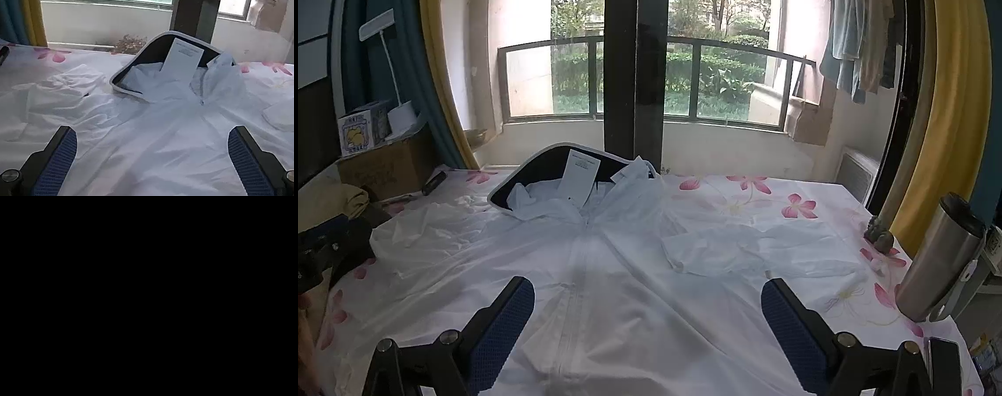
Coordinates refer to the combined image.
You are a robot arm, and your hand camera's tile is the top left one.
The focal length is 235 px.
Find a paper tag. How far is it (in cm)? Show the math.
Position in the image: (182, 60)
Endpoints: (167, 56), (196, 68)
Apparent size = √((196 - 167)² + (68 - 56)²) = 31 px
Actual size ≈ 6.2 cm
Distance = focal length · actual size / apparent size = 235 · 6.2 / 31 = 47.0 cm
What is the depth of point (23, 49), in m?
0.486
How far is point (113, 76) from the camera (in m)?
0.374
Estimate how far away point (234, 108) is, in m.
0.404
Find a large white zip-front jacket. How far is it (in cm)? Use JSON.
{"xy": [155, 159], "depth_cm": 28.4}
